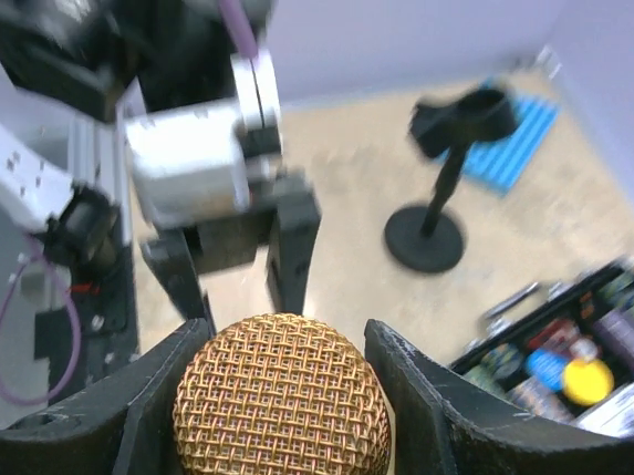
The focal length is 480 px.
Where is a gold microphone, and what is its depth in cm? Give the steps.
Pixel: (281, 410)
Opposite edges: (174, 422), (393, 422)
Apparent span = 393 - 174 = 219 px
Physical span ≈ 4.4 cm
Distance = focal length * physical span / apparent span = 480 * 4.4 / 219 = 9.6 cm
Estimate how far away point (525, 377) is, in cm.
55.0
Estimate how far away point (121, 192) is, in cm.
71.0
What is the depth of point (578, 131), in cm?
75.0
